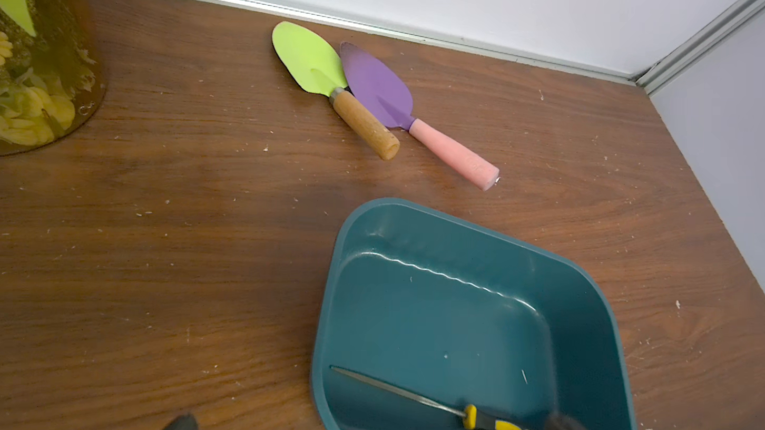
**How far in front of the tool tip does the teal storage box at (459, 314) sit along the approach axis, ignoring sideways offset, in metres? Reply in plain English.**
Depth-wise, along the approach, the teal storage box at (459, 314) lies in front of the fingers by 0.186 m.

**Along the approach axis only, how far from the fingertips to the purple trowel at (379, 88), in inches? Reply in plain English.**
Ignoring sideways offset, the purple trowel at (379, 88) is ahead of the fingertips along the gripper's pointing direction by 14.0 in.

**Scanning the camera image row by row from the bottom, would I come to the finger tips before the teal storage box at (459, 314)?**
Yes.

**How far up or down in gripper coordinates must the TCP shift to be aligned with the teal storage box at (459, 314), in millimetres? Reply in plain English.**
For the arm to point straight at the teal storage box at (459, 314), its up/down shift in the tool frame is 124 mm down.

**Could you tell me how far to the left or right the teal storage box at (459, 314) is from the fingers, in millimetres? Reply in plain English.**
The TCP must translate sideways to align with the teal storage box at (459, 314), by 83 mm to the right.

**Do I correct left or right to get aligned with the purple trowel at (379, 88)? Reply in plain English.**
Horizontally, the purple trowel at (379, 88) is offset from the gripper to the right.

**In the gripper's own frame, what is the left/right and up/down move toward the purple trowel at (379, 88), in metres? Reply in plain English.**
To center the purple trowel at (379, 88) on the tool axis, the gripper moves 0.014 m to the right and 0.034 m up.

